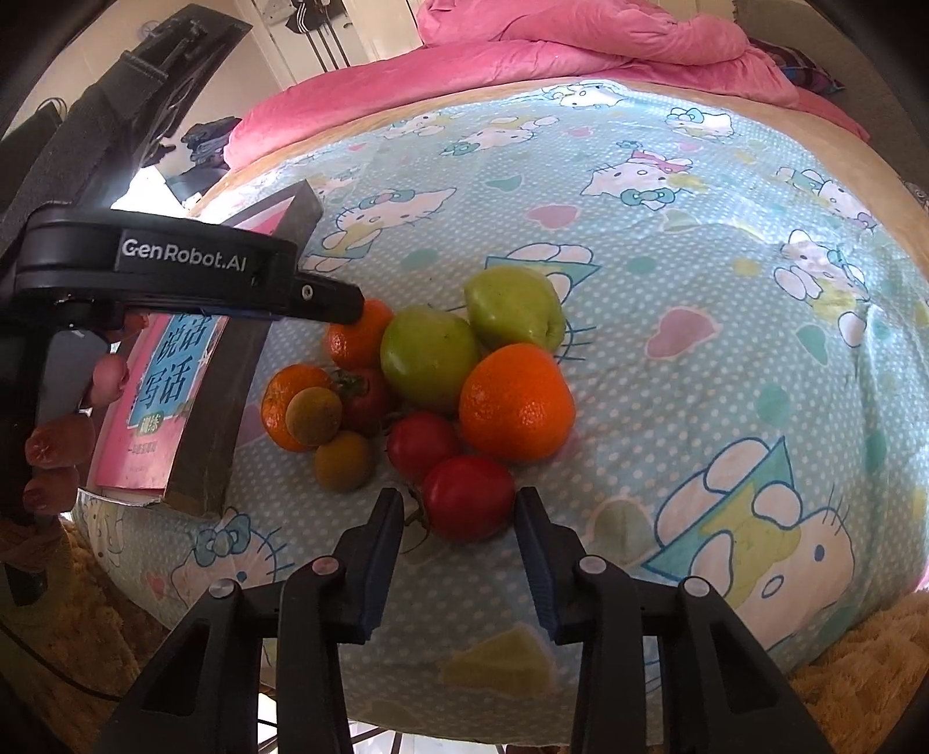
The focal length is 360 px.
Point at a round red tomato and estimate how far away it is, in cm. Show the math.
Location: (366, 394)
Edges: (364, 368), (373, 436)
Apparent size = sqrt((373 - 364)**2 + (436 - 368)**2) = 69 px
Physical size ~ 3.0 cm
Depth = focal length * physical size / apparent size = 360 * 3.0 / 69 = 15.7 cm
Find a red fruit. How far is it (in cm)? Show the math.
Location: (469, 493)
Edges: (468, 456), (468, 542)
Apparent size = 542 - 456 = 86 px
Physical size ~ 2.8 cm
Depth = focal length * physical size / apparent size = 360 * 2.8 / 86 = 11.7 cm
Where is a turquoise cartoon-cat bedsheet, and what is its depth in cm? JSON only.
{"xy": [743, 349], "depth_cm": 11.9}
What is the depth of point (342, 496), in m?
0.15
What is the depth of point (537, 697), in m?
0.09
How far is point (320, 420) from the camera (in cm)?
13.2
